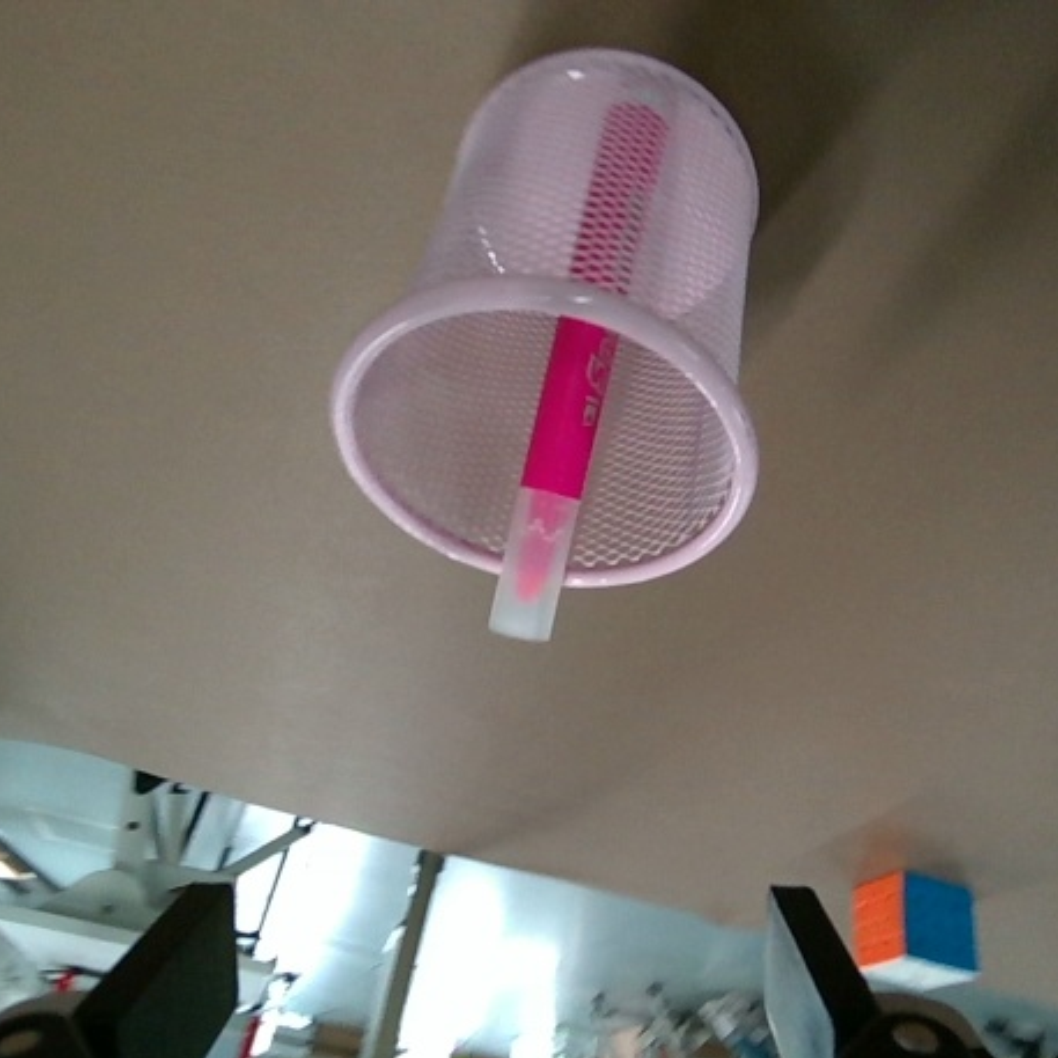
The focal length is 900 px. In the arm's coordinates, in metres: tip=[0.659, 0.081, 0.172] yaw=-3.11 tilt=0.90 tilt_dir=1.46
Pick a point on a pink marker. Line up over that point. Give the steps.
Pink marker: pixel (575, 401)
Where the gripper would land: (578, 543)
Offset right in the image ≈ -0.005 m
Offset up in the image ≈ 0.021 m
Image right, in the arm's axes = (cos(yaw), sin(yaw)) = (cos(-3.11), sin(-3.11)) = (-1.000, -0.032)
Image up, in the arm's axes = (-sin(yaw), cos(yaw)) = (0.032, -1.000)
Move = offset right * image right + offset up * image up = -0.005 * (-1.000, -0.032) + 0.021 * (0.032, -1.000) = (0.006, -0.021) m
Goal = tip + move = (0.659, 0.081) + (0.006, -0.021) = (0.665, 0.060) m
Length of the move = sqrt(0.006^2 + (-0.021)^2) = 0.022 m
Lined up to begin with (within 0.02 m)? 0.022 >= 0.02, so no
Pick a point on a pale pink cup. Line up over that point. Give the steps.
Pale pink cup: pixel (658, 278)
Where the gripper would land: (578, 543)
Offset right in the image ≈ 0.012 m
Offset up in the image ≈ 0.065 m
Image right, in the arm's axes = (cos(yaw), sin(yaw)) = (cos(-3.11), sin(-3.11)) = (-1.000, -0.032)
Image up, in the arm's axes = (-sin(yaw), cos(yaw)) = (0.032, -1.000)
Move = offset right * image right + offset up * image up = 0.012 * (-1.000, -0.032) + 0.065 * (0.032, -1.000) = (-0.010, -0.065) m
Goal = tip + move = (0.659, 0.081) + (-0.010, -0.065) = (0.649, 0.016) m
Length of the move = sqrt((-0.010)^2 + (-0.065)^2) = 0.066 m
Lined up to begin with (within 0.02 m)? 0.066 >= 0.02, so no
